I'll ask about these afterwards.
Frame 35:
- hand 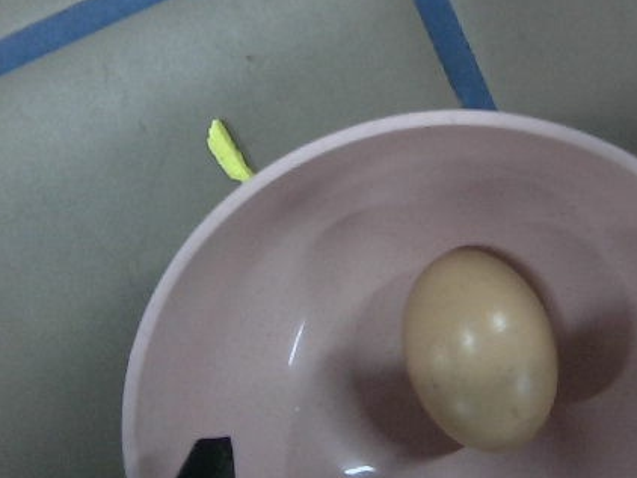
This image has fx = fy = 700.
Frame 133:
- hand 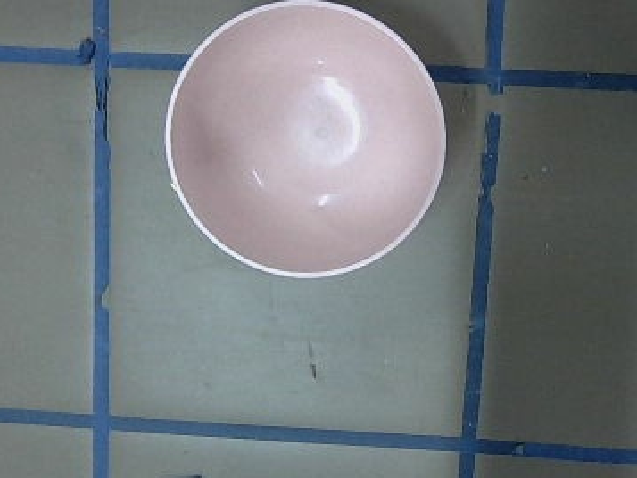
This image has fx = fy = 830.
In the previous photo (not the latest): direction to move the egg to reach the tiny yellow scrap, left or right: left
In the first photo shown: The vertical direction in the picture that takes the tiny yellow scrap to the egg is down.
